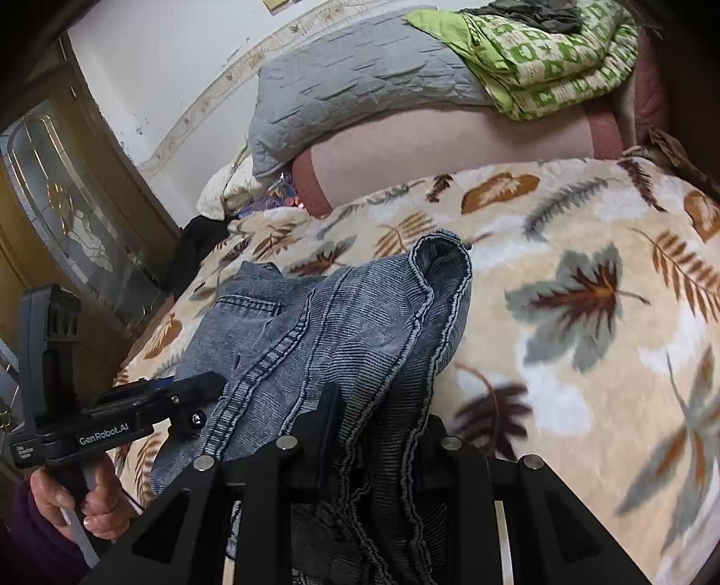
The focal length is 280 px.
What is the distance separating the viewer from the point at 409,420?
0.085m

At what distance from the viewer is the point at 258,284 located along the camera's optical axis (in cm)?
22.6

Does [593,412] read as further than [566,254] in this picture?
No

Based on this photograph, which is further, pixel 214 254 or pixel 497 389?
pixel 214 254

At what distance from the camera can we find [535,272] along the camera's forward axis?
0.245 meters

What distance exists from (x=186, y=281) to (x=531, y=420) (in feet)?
2.928

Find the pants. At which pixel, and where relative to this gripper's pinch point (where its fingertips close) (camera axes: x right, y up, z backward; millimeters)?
(314,324), offset (-31, 32, -35)

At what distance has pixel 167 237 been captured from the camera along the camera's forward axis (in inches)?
42.53

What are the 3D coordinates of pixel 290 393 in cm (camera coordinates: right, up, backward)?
(-4.0, -4.1, -14.2)

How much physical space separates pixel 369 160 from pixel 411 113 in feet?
0.473

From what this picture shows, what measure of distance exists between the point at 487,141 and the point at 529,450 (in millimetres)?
524

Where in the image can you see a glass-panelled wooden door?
[67, 202]

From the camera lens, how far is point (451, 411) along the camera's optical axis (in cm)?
19.9

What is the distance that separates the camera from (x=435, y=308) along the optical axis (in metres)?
0.114

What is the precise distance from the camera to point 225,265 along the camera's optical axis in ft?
2.110

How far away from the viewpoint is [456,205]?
395 millimetres

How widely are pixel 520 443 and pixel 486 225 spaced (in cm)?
27.8

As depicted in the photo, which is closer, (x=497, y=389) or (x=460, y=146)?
(x=497, y=389)

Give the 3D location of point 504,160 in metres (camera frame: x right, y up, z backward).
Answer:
(0.273, 0.307, -0.427)
